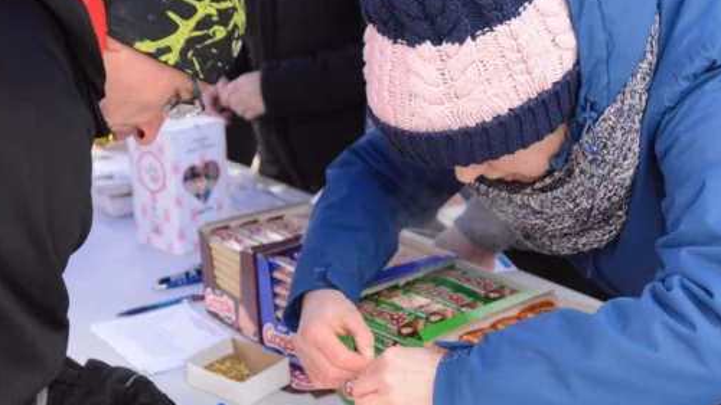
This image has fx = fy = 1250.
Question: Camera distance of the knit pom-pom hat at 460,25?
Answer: Close to 109.2 cm.

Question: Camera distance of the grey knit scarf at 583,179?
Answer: Close to 124.9 cm.

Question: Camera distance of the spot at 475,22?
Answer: Close to 109.1 cm.

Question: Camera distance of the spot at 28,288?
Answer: Close to 101.5 cm.

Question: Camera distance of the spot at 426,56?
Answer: Close to 111.8 cm.

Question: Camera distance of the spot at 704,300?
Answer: Close to 110.3 cm.

